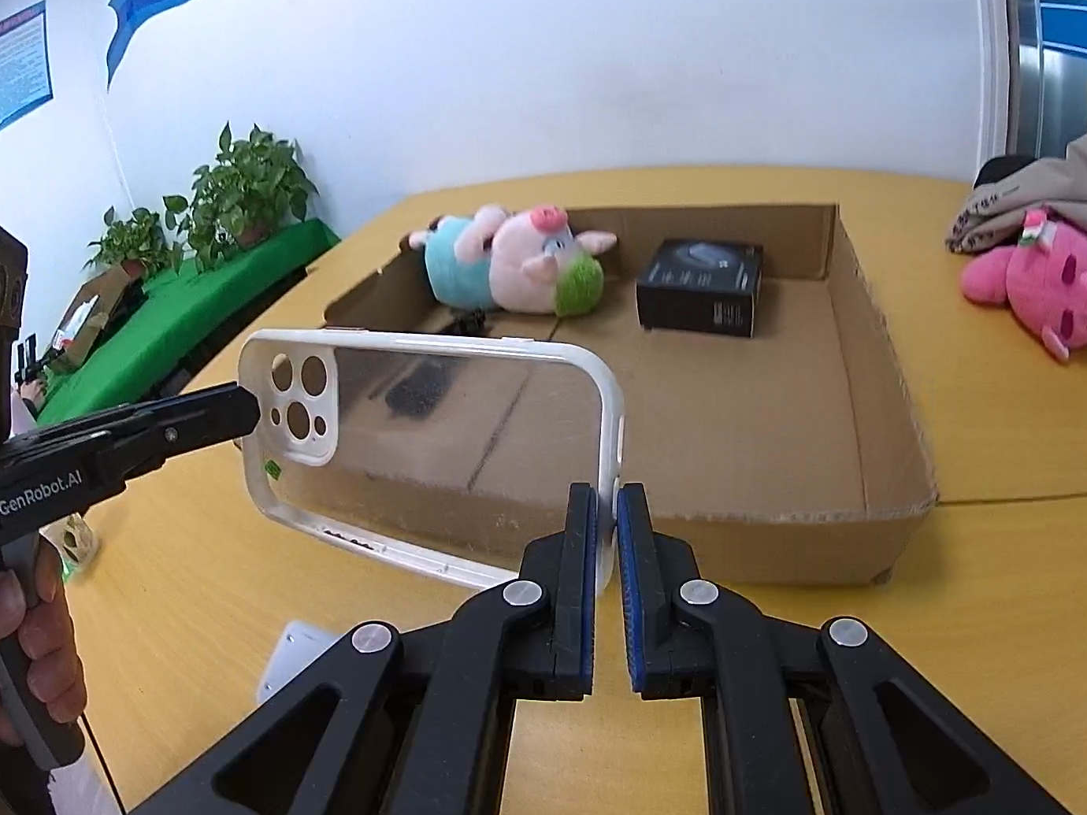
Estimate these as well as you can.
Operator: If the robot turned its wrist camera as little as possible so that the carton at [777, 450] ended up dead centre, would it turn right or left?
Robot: right
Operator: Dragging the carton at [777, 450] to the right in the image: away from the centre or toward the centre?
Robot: away from the centre
